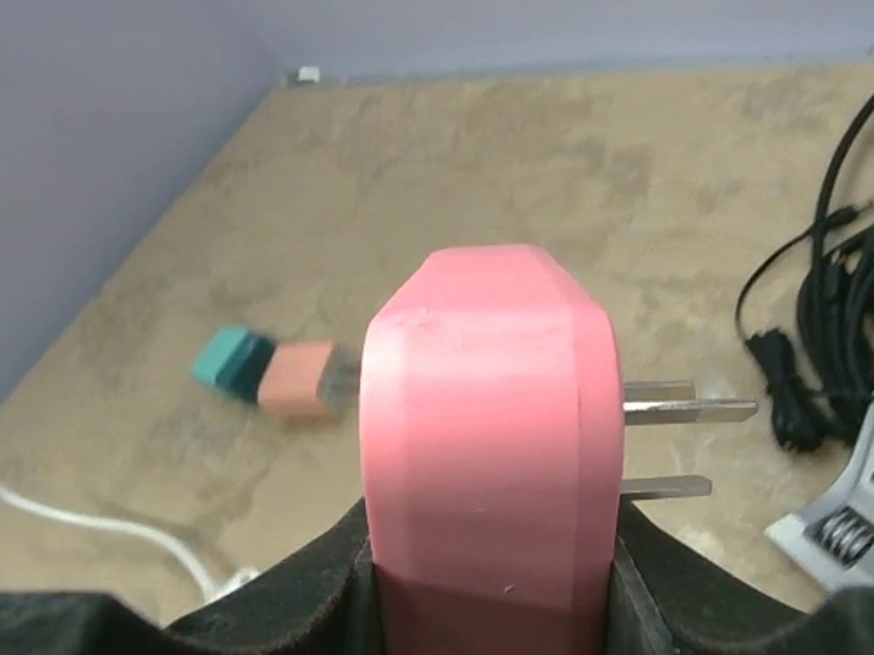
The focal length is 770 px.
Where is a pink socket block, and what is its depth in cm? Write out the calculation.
Location: (493, 422)
Edge pixels: (366, 504), (617, 504)
Span in pixels = 617 − 366 = 251 px
Actual span ≈ 3.0 cm
Distance = focal length × actual span / span in pixels = 770 × 3.0 / 251 = 9.2 cm
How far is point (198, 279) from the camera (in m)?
0.590
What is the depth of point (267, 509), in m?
0.418
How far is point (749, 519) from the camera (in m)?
0.313
